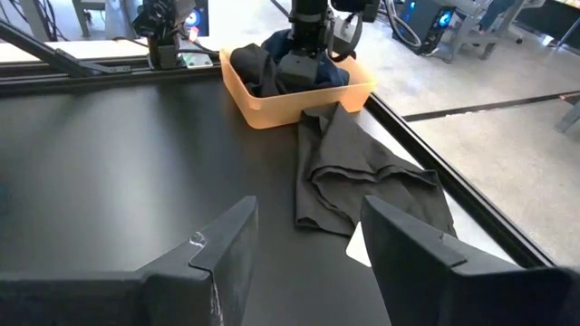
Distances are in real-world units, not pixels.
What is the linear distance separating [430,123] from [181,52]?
203.9 centimetres

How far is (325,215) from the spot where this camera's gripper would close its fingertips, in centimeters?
28.3

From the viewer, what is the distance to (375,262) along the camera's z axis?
0.09 metres

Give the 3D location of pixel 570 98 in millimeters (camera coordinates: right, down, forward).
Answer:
(2763, -607, 2862)

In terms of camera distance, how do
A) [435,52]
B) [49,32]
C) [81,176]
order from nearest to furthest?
[81,176] < [49,32] < [435,52]

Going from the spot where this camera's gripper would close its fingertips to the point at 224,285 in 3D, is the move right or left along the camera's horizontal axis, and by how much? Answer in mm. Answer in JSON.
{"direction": "left", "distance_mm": 24}

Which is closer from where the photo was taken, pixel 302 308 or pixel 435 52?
pixel 302 308

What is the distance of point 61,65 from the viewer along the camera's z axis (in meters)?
0.48

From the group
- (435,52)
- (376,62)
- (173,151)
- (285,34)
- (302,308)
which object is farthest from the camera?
(435,52)

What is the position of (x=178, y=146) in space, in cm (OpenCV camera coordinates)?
(-16.5, -2.1, 44.4)

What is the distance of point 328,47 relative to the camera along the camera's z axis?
1.573 feet

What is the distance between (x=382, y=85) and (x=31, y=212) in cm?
251.3

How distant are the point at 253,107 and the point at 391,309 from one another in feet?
1.32

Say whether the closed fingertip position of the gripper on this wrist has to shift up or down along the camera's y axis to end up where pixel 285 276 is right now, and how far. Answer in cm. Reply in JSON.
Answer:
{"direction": "down", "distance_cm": 11.0}

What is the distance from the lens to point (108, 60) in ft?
1.83

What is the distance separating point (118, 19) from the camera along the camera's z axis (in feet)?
7.27

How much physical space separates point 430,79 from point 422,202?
2.67 meters

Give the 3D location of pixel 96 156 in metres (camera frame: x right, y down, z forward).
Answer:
(-0.266, -0.006, 0.406)

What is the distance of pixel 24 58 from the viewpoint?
0.53 m

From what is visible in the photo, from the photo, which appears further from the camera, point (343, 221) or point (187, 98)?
point (187, 98)

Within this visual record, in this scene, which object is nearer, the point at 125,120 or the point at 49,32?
the point at 125,120

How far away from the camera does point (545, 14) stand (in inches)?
146.32

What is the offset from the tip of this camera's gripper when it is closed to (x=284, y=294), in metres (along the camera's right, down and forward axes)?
(-0.015, 0.123, 0.201)

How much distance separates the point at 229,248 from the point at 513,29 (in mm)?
5175

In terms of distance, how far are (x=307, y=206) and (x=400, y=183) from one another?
14.2 cm

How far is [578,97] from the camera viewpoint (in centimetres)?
290.7

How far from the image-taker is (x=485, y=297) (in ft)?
0.17
